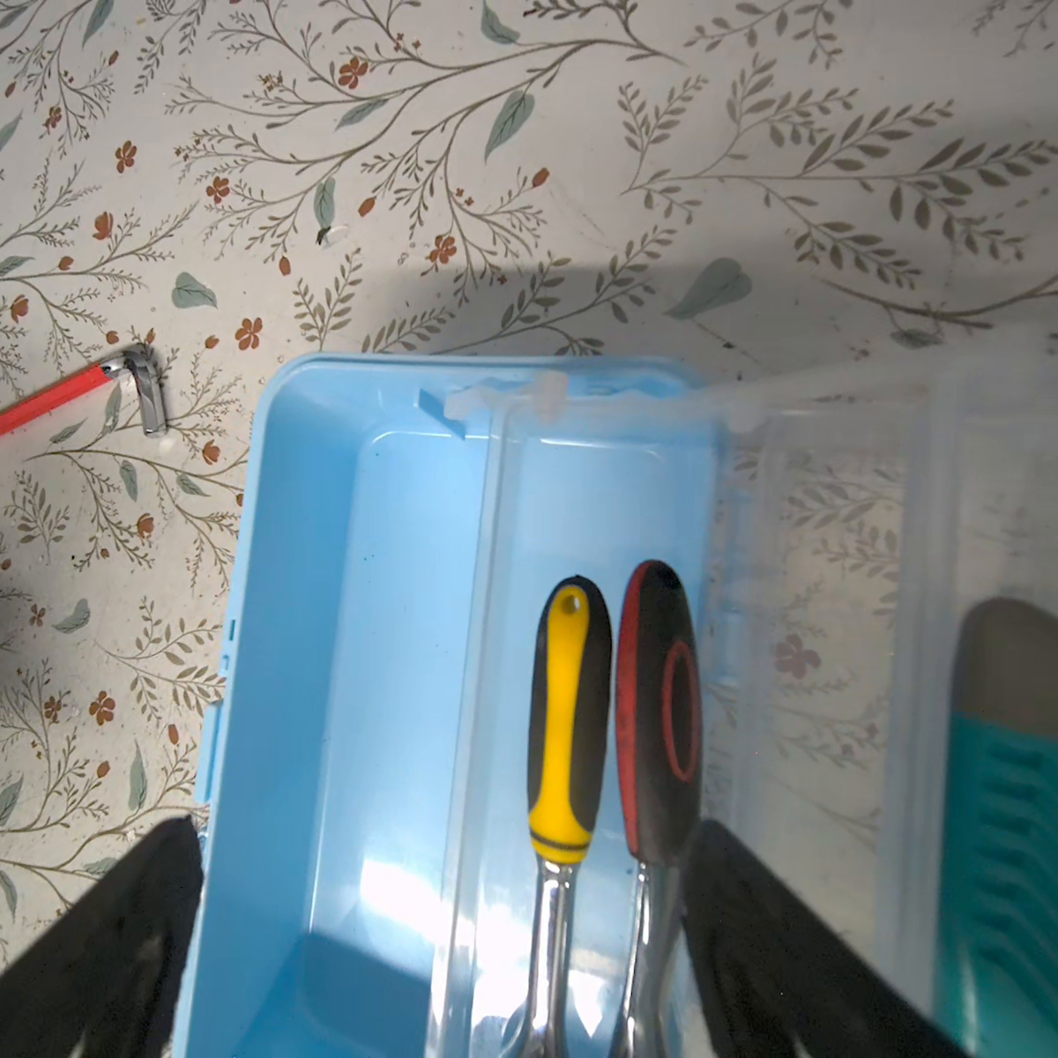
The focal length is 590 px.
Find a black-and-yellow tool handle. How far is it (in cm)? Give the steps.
Location: (573, 637)
Endpoints: (531, 718), (608, 722)
Apparent span = sqrt((608 - 531)^2 + (722 - 718)^2) = 77 px
True span: about 1.9 cm
Depth = focal length * true span / apparent span = 590 * 1.9 / 77 = 14.6 cm
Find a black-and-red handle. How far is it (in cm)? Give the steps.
Location: (661, 762)
Endpoints: (616, 713), (701, 711)
Apparent span = sqrt((701 - 616)^2 + (713 - 711)^2) = 85 px
True span: about 2.1 cm
Depth = focal length * true span / apparent span = 590 * 2.1 / 85 = 14.6 cm
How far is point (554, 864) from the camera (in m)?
0.152
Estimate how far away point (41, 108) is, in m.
0.371
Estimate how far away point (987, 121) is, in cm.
20.9
